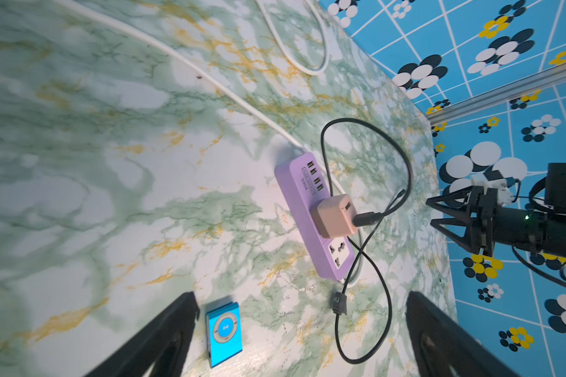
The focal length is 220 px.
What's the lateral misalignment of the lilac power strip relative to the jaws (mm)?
5 millimetres to the right
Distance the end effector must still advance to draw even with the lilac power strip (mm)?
approx. 187 millimetres
